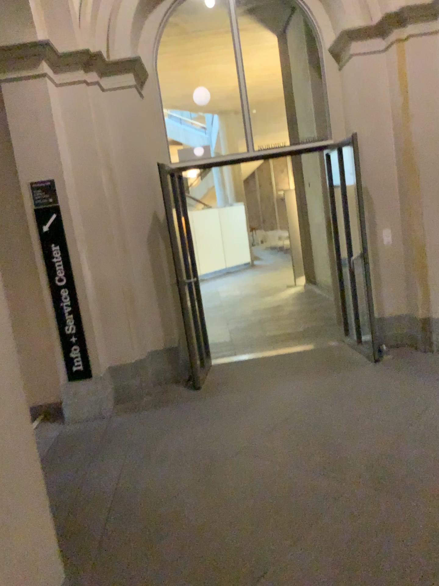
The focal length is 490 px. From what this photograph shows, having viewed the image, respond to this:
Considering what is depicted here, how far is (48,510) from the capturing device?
199 centimetres

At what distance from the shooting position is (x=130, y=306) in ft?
15.1

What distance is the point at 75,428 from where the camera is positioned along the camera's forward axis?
4.22m

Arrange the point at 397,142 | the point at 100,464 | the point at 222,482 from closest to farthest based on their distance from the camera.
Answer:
the point at 222,482
the point at 100,464
the point at 397,142

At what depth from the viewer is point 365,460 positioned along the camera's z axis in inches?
119

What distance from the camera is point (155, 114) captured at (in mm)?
4945

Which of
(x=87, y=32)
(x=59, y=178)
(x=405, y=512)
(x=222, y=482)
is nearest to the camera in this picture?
(x=405, y=512)

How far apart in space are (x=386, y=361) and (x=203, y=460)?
236 cm

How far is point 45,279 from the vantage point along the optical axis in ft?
14.3

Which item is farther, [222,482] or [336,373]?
[336,373]

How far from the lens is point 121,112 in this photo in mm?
4582

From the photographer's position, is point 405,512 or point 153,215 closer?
point 405,512

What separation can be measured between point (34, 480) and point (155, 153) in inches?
150

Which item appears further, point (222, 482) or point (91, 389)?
point (91, 389)

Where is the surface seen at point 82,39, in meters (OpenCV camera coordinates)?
(-1.18, -2.15, 4.25)

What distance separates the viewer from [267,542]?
238 centimetres

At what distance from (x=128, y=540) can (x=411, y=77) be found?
4.41m

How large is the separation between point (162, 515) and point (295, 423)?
134cm

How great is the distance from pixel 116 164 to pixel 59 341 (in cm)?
169

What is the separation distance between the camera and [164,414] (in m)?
4.24

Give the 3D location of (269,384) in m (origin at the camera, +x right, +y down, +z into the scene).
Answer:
(0.48, 0.92, 4.60)

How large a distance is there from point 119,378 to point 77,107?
7.98 feet

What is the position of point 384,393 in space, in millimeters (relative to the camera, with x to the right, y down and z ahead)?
(1370, 885, 4051)
